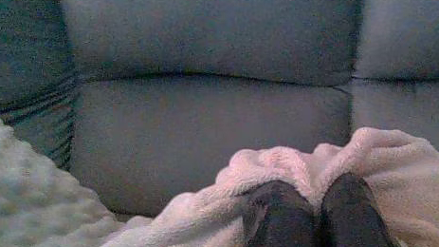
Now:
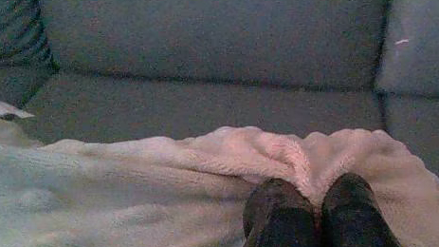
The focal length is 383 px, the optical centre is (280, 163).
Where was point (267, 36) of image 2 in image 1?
hidden
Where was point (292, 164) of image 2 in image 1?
moved
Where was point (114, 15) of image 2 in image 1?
[127, 163]
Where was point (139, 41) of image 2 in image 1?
[143, 184]
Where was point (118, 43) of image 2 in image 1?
[127, 184]
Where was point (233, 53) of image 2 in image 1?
hidden
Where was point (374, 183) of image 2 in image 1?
moved
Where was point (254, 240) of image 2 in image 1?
on the gripper
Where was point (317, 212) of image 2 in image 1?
on the gripper
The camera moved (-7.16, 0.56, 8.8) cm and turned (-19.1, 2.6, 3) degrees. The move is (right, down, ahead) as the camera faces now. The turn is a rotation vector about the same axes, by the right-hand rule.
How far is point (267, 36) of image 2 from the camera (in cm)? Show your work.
In image 1: hidden, so can't triangulate
Estimated depth ≈ 54.5 cm
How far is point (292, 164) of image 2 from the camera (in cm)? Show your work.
In image 1: it moved, so can't triangulate
Estimated depth ≈ 10.6 cm
